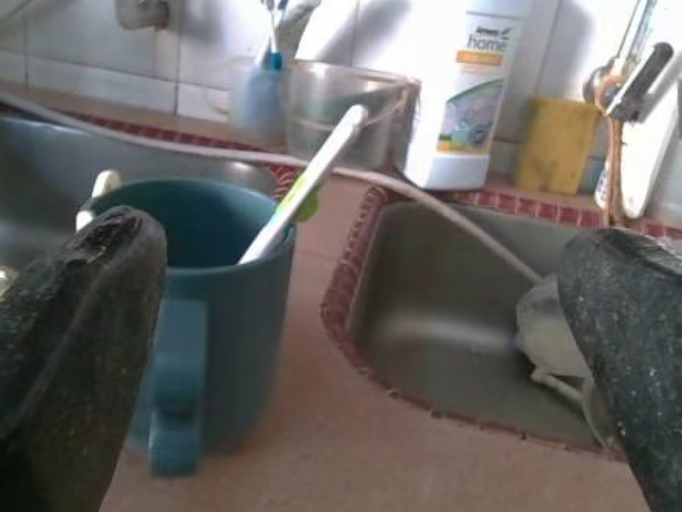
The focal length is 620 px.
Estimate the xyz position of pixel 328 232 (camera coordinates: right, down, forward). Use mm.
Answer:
(-10, -19, 468)

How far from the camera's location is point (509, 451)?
29.0 cm

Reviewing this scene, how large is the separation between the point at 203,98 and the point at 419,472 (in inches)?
20.71

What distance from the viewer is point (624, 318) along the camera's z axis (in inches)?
3.34

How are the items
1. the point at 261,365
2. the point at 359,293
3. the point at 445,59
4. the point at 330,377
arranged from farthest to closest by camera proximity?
the point at 445,59, the point at 359,293, the point at 330,377, the point at 261,365

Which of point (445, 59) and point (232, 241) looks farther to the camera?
point (445, 59)

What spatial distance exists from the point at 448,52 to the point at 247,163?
21.8cm

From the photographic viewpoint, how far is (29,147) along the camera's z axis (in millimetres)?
639

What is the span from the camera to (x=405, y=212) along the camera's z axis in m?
0.579

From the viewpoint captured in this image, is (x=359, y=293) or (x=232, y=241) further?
(x=359, y=293)

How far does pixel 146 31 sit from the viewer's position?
2.156 feet

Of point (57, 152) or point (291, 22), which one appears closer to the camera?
point (291, 22)

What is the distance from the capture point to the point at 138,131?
0.624 meters

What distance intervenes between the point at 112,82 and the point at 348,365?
1.702 ft

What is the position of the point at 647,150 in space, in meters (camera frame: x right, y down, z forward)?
(0.282, -0.097, 0.567)

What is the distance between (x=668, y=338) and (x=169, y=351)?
14.3 cm

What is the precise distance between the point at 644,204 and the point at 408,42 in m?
0.279

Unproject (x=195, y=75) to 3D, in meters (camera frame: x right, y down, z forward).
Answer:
(-0.164, -0.203, 0.671)

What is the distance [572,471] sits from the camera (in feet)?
0.940

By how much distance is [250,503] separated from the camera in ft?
0.791

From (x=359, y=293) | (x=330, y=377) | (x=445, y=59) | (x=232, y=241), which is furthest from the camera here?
(x=445, y=59)

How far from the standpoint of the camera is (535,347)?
56.8cm

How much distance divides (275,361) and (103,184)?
0.322 feet
